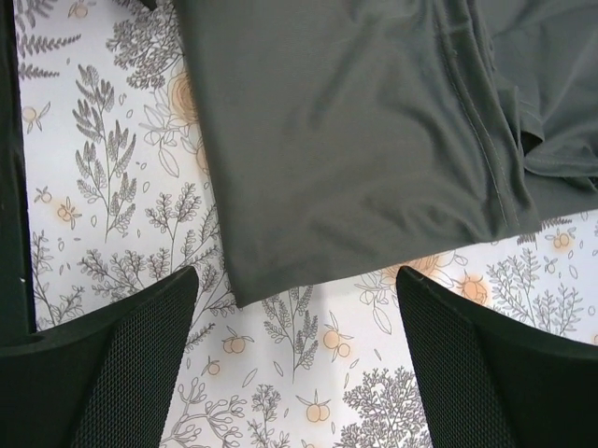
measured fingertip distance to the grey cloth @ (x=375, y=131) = 12.4cm.
